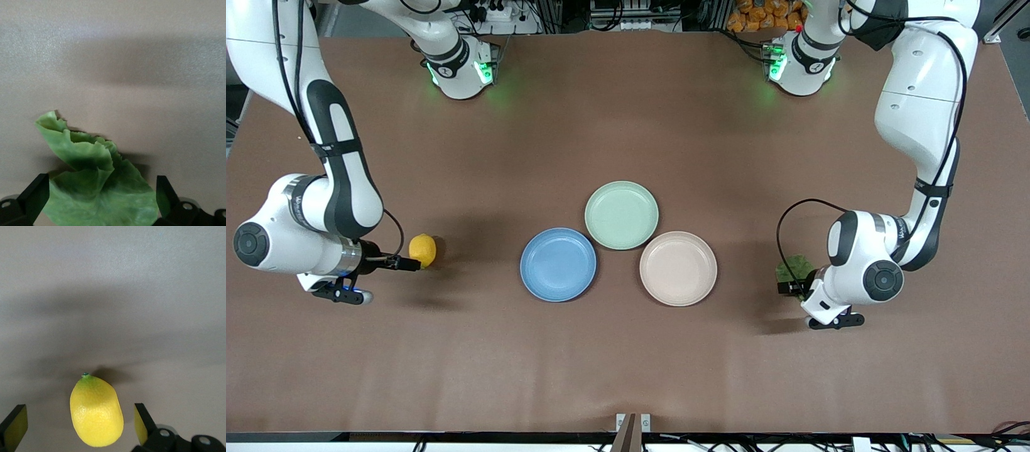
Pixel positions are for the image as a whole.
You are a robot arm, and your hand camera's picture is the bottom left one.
<question>Tell me the up/down offset of the lemon located at [96, 412] relative to the end effector's line of sight in the wrist image. No need to be exact.</question>
<answer>The up/down move of the end effector in its own frame that lines it up with the lemon located at [96, 412] is 2 centimeters down.</answer>
<question>How far forward along the gripper's axis does the lemon located at [96, 412] sit relative to the gripper's fingertips? No need to be exact.</question>
<answer>The axial distance from the jaws to the lemon located at [96, 412] is 3 centimeters.</answer>
<question>Relative to my gripper, is the lemon located at [96, 412] on the left or the right?</question>
<answer>To bring the tool in line with the lemon located at [96, 412], nudge it right.</answer>
